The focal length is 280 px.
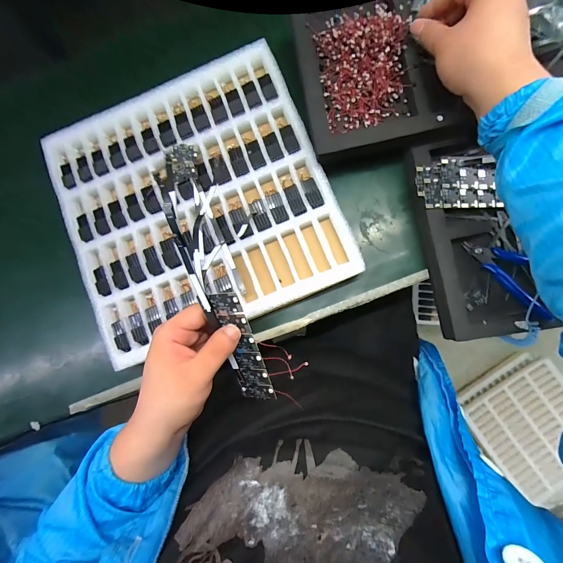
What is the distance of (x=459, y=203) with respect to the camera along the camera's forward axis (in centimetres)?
34.3

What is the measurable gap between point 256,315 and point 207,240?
11.8 centimetres

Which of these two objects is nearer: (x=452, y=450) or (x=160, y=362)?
(x=160, y=362)

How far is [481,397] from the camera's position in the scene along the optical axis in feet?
3.206

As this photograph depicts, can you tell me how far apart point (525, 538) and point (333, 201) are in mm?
324

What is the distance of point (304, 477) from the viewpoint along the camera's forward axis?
252 mm

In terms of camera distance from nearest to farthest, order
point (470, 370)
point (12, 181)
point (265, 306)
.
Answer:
point (265, 306), point (12, 181), point (470, 370)

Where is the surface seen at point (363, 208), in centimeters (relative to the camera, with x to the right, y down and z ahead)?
(11.0, -9.8, 38.0)

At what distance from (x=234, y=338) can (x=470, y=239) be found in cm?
31.8

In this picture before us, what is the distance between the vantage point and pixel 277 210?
36.2 cm

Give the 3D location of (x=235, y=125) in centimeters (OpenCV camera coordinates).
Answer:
(-6.1, -21.0, 38.0)

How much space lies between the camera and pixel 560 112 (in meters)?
0.211

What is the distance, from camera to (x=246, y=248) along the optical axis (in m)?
0.364

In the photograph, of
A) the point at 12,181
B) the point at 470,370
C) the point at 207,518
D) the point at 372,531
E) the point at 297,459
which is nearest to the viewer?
the point at 372,531

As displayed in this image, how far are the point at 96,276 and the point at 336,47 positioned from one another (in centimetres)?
42.8

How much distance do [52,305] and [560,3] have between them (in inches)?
40.52

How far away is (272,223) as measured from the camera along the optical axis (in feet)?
1.192

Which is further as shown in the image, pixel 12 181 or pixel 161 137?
pixel 12 181

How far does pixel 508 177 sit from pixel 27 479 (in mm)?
929

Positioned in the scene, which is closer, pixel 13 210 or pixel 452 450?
pixel 452 450

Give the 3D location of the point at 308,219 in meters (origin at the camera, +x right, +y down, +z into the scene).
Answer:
(0.034, -0.079, 0.358)

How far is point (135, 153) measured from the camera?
39.7cm

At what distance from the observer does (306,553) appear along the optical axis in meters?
0.194
